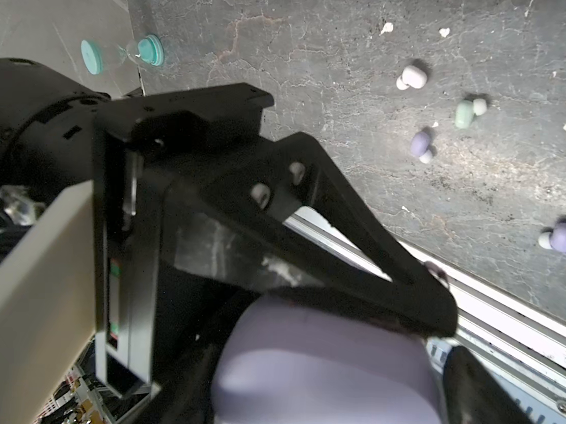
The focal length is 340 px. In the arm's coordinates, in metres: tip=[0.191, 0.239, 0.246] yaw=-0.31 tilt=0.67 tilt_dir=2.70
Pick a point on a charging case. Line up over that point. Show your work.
Charging case: pixel (325, 377)
Spot straight below the gripper: (330, 361)
Offset right in the image ≈ 0.006 m
Offset up in the image ≈ 0.010 m (measured in the arm's xy plane; from this camera angle, the point appears below the landing spot)
Image right, in the arm's axes = (cos(yaw), sin(yaw)) = (cos(-0.31), sin(-0.31)) = (0.952, -0.305)
Image up, in the arm's axes = (-sin(yaw), cos(yaw)) = (0.305, 0.952)
Move = offset right × image right + offset up × image up = 0.006 × (0.952, -0.305) + 0.010 × (0.305, 0.952) = (0.009, 0.008) m
New position = tip + move = (0.191, 0.239) + (0.009, 0.008) = (0.200, 0.247) m
Distance to move = √(0.009² + 0.008²) = 0.012 m
Lined up to begin with (within 0.02 m)? 0.012 < 0.02, so yes
